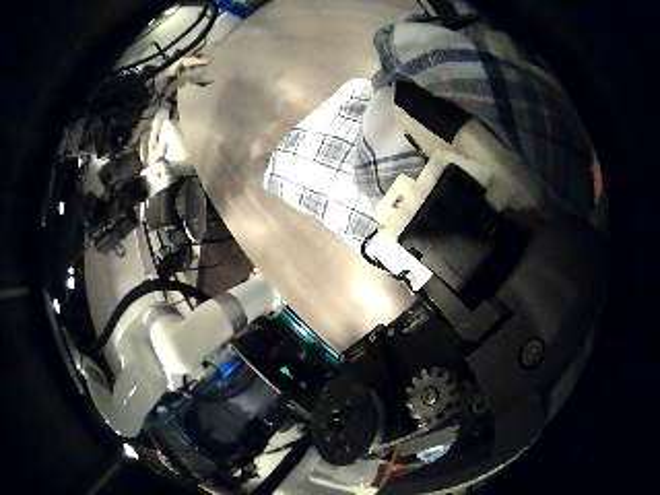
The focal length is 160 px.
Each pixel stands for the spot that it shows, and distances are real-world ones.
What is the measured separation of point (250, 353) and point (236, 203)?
1.335 ft

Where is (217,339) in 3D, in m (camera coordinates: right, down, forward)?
(-0.210, 0.188, 0.236)

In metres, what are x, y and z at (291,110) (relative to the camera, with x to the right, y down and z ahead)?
(-0.052, -0.211, 0.196)

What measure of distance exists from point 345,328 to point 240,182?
13.22 inches

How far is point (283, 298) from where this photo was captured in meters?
0.289

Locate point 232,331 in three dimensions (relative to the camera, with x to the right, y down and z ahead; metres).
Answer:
(-0.195, 0.185, 0.271)

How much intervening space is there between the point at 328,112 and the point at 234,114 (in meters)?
0.256

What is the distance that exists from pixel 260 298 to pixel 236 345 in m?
0.170

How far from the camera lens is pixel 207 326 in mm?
227

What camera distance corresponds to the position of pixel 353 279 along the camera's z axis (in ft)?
0.714

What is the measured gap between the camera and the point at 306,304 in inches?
10.51

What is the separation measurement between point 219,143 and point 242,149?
0.345 feet

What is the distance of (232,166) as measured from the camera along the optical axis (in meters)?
0.275

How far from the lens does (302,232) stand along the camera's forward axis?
0.236 metres

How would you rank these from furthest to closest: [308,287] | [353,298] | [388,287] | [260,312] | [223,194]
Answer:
1. [260,312]
2. [223,194]
3. [308,287]
4. [353,298]
5. [388,287]

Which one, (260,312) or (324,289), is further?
(260,312)

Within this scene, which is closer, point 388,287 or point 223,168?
point 388,287

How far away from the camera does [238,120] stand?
0.245 m

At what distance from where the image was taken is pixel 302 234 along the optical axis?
23.7cm

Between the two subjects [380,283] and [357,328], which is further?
[357,328]

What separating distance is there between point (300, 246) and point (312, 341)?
0.330m

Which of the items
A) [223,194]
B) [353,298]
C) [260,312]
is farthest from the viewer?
[260,312]

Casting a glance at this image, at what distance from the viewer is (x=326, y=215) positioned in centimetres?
19.3
